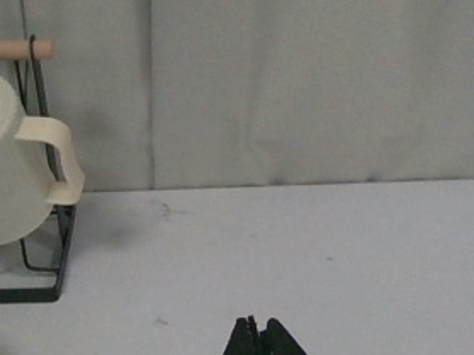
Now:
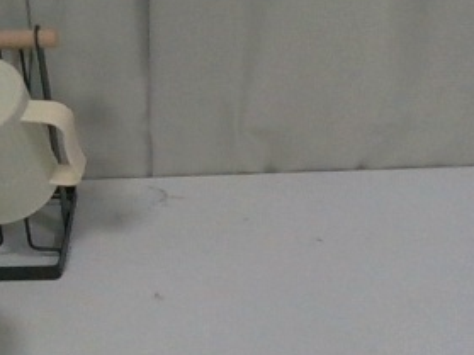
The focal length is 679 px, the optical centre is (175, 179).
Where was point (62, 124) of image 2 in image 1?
[58, 142]
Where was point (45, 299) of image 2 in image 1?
[41, 324]
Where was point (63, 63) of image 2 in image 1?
[61, 73]
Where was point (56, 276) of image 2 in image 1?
[54, 298]
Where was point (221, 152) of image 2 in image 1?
[226, 164]
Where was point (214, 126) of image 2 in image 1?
[219, 138]
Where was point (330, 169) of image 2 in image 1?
[340, 181]
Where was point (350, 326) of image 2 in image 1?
out of view
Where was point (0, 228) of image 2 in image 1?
out of view
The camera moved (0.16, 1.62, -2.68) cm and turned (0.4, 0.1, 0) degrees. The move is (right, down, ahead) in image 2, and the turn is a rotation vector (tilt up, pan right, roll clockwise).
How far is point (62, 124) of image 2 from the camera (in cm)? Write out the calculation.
Same point in image 1: (58, 142)
Lens distortion: small
Corrected for the turn = (58, 142) rotated by (-0.4, -0.1, 0) degrees = (57, 147)
Shift in y = 147 − 124 = 23 px
Pixels from centre = 147 − 179 = -32 px
Depth = (focal length × move down − pixels from centre × move ahead) / shift = (679 × 1.62 − (-32) × (-2.68)) / 23 = (1099.98 − 85.76) / 23 = 1014.22 / 23 = 44.1 cm
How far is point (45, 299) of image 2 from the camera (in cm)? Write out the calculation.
Same point in image 1: (41, 324)
Lens distortion: small
Corrected for the turn = (41, 324) rotated by (-0.4, -0.1, 0) degrees = (40, 329)
Shift in y = 329 − 299 = 30 px
Pixels from centre = 329 − 179 = 150 px
Depth = (focal length × move down − pixels from centre × move ahead) / shift = (679 × 1.62 − 150 × (-2.68)) / 30 = (1099.98 − (-402)) / 30 = 1501.98 / 30 = 50.1 cm
